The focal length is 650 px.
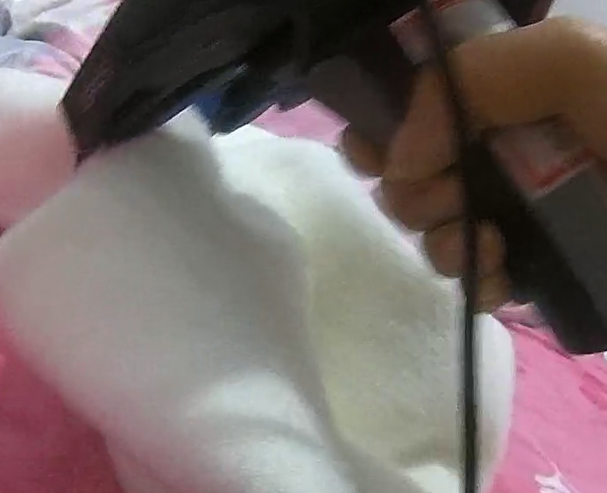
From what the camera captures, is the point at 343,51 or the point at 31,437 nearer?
the point at 343,51

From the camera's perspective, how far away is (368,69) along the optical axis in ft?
0.549

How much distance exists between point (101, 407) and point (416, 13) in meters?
0.119

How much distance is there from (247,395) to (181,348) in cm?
2.0

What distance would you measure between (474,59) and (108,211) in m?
0.101

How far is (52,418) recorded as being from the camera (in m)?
0.229

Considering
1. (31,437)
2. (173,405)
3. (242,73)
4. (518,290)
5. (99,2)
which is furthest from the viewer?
(99,2)

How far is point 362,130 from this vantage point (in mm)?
182

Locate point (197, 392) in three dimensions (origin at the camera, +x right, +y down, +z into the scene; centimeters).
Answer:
(-2.4, 3.2, 14.2)

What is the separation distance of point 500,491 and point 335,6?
26.8cm

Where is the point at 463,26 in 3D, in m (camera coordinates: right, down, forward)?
(0.038, -0.055, 0.152)

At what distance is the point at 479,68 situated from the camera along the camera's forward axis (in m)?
0.147

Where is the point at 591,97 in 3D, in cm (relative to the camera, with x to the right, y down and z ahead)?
(6.4, -3.6, 13.8)

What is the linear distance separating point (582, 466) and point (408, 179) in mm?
337

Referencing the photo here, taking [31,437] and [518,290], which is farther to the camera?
[31,437]

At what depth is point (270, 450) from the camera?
13.4 cm

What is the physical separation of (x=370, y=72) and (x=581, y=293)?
0.077m

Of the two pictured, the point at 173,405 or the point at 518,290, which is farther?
the point at 518,290

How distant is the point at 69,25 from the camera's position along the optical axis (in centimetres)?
61.0

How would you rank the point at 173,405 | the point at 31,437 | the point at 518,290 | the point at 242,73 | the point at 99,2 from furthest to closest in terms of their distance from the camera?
the point at 99,2 > the point at 31,437 > the point at 242,73 > the point at 518,290 > the point at 173,405

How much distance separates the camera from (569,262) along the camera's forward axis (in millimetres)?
144

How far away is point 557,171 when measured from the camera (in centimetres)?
14.5

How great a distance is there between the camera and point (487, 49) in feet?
0.481
